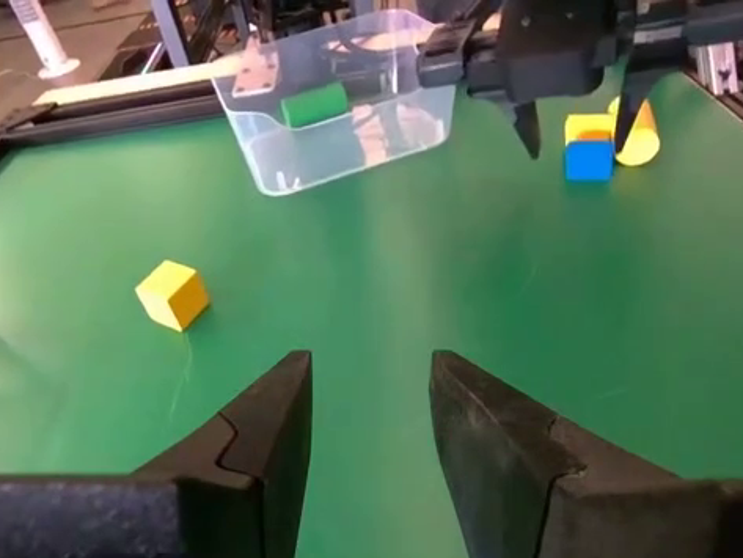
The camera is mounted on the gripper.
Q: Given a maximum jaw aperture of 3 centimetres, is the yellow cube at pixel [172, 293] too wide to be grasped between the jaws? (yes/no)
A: Yes.
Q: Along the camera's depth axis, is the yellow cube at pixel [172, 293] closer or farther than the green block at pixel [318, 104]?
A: closer
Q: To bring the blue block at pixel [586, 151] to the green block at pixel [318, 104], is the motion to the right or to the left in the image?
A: left
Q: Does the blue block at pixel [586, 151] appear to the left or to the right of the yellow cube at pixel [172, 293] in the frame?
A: right
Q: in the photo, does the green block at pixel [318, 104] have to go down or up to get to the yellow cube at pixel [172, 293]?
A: down
